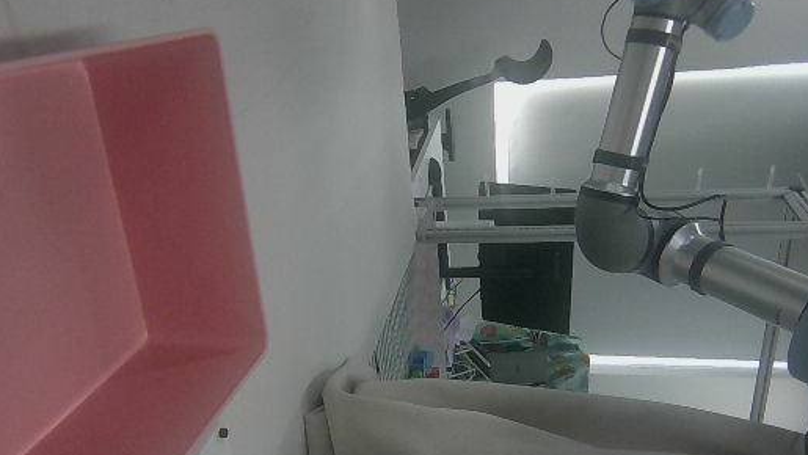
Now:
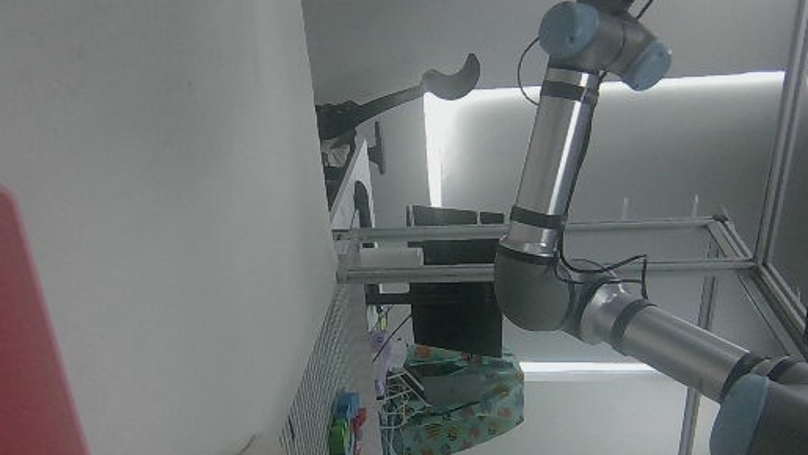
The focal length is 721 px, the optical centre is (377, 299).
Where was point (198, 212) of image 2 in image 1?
[310, 139]
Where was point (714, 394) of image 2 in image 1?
[792, 321]
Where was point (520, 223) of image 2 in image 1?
[603, 165]
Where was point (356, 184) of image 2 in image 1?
[431, 161]
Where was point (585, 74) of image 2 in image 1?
[671, 21]
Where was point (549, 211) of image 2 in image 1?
[632, 152]
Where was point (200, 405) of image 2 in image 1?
[308, 313]
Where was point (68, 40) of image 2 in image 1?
out of view
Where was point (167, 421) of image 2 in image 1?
[284, 316]
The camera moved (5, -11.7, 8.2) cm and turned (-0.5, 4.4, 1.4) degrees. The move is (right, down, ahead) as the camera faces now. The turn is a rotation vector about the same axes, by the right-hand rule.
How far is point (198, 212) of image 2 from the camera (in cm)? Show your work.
In image 1: (310, 139)
Lens distortion: small
Without the rotation = (310, 139) rotated by (0.5, -4.4, -1.4) degrees = (249, 133)
Shift in y = 133 - 212 = -79 px
Pixels from centre = 133 - 299 = -166 px
Depth = (focal length · move down - pixels from centre · move ahead) / shift = (721 · (-11.7) - (-166) · 8.2) / (-79) = (-8435.7 - (-1361.2)) / (-79) = -7074.5 / (-79) = 89.6 cm
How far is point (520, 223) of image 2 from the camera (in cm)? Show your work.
In image 1: (603, 165)
Lens distortion: small
Without the rotation = (603, 165) rotated by (0.5, -4.4, -1.4) degrees = (541, 157)
Shift in y = 157 - 223 = -66 px
Pixels from centre = 157 - 299 = -142 px
Depth = (focal length · move down - pixels from centre · move ahead) / shift = (721 · (-11.7) - (-142) · 8.2) / (-66) = (-8435.7 - (-1164.4)) / (-66) = -7271.3 / (-66) = 110.2 cm
